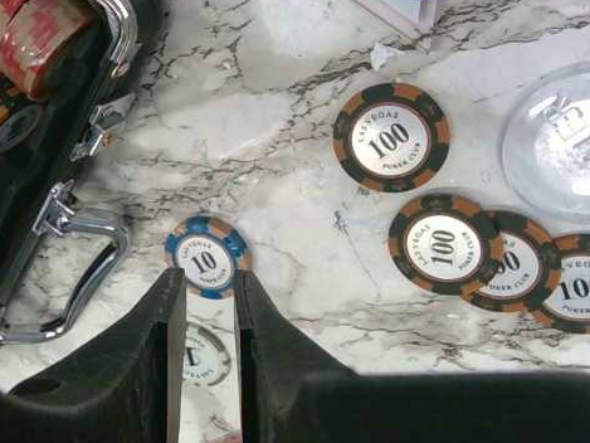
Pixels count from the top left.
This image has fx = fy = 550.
The spot at x=91, y=295 lies at roughly 274mm from the camera.
Going straight from the spot at x=91, y=295 to the spot at x=347, y=117 covers 164mm.
Seen from the camera, the spot at x=349, y=222 lies at a depth of 219mm.
The spot at x=506, y=264 lies at roughly 204mm from the camera.
